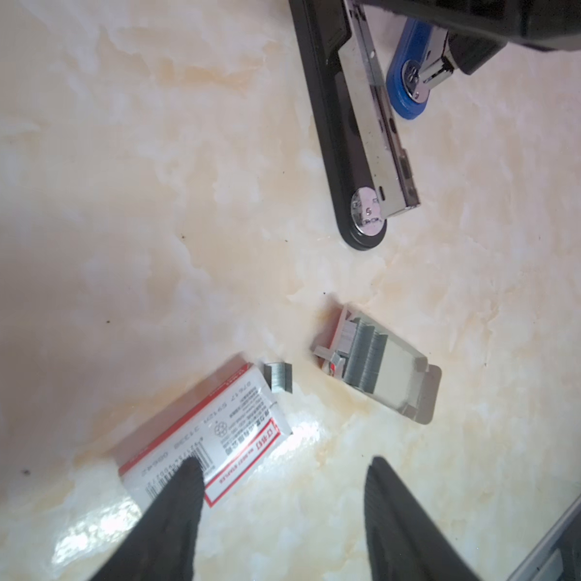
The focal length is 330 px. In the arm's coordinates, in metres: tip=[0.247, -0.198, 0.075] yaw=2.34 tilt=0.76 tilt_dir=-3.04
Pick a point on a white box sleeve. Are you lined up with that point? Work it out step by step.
White box sleeve: pixel (213, 427)
Where the gripper would land if lowered vertically: (214, 426)
Error right in the picture ≈ -0.001 m
Error up in the picture ≈ -0.001 m
Picture right, in the arm's axes = (cos(yaw), sin(yaw)) = (cos(2.34), sin(2.34)) = (-0.696, 0.718)
Picture up, in the arm's axes = (-sin(yaw), cos(yaw)) = (-0.718, -0.696)
Move = error right * picture right + error up * picture up = -0.001 * (-0.696, 0.718) + (-0.001) * (-0.718, -0.696) = (0.001, 0.000) m
Target = tip + move = (0.247, -0.198) + (0.001, 0.000) = (0.248, -0.198) m
Length of the move = sqrt(0.001^2 + 0.000^2) = 0.001 m
Lined up (within 0.02 m)? 0.001 < 0.02, so yes
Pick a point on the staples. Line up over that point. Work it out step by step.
Staples: pixel (365, 352)
Where the gripper would land if lowered vertically: (214, 426)
Error right in the picture ≈ 0.095 m
Error up in the picture ≈ 0.025 m
Picture right, in the arm's axes = (cos(yaw), sin(yaw)) = (cos(2.34), sin(2.34)) = (-0.696, 0.718)
Picture up, in the arm's axes = (-sin(yaw), cos(yaw)) = (-0.718, -0.696)
Move = error right * picture right + error up * picture up = 0.095 * (-0.696, 0.718) + 0.025 * (-0.718, -0.696) = (-0.084, 0.051) m
Target = tip + move = (0.247, -0.198) + (-0.084, 0.051) = (0.163, -0.147) m
Length of the move = sqrt((-0.084)^2 + 0.051^2) = 0.098 m
Lined up already (within 0.02 m)? 0.098 >= 0.02, so no
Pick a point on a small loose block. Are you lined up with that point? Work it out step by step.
Small loose block: pixel (278, 376)
Where the gripper would land if lowered vertically: (214, 426)
Error right in the picture ≈ 0.038 m
Error up in the picture ≈ 0.016 m
Picture right, in the arm's axes = (cos(yaw), sin(yaw)) = (cos(2.34), sin(2.34)) = (-0.696, 0.718)
Picture up, in the arm's axes = (-sin(yaw), cos(yaw)) = (-0.718, -0.696)
Move = error right * picture right + error up * picture up = 0.038 * (-0.696, 0.718) + 0.016 * (-0.718, -0.696) = (-0.038, 0.016) m
Target = tip + move = (0.247, -0.198) + (-0.038, 0.016) = (0.209, -0.182) m
Length of the move = sqrt((-0.038)^2 + 0.016^2) = 0.041 m
Lined up (within 0.02 m)? 0.041 >= 0.02, so no
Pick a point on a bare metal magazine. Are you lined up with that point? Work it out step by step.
Bare metal magazine: pixel (376, 126)
Where the gripper would land if lowered vertically: (214, 426)
Error right in the picture ≈ 0.083 m
Error up in the picture ≈ 0.143 m
Picture right, in the arm's axes = (cos(yaw), sin(yaw)) = (cos(2.34), sin(2.34)) = (-0.696, 0.718)
Picture up, in the arm's axes = (-sin(yaw), cos(yaw)) = (-0.718, -0.696)
Move = error right * picture right + error up * picture up = 0.083 * (-0.696, 0.718) + 0.143 * (-0.718, -0.696) = (-0.160, -0.040) m
Target = tip + move = (0.247, -0.198) + (-0.160, -0.040) = (0.087, -0.238) m
Length of the move = sqrt((-0.160)^2 + (-0.040)^2) = 0.165 m
Lined up (within 0.02 m)? 0.165 >= 0.02, so no
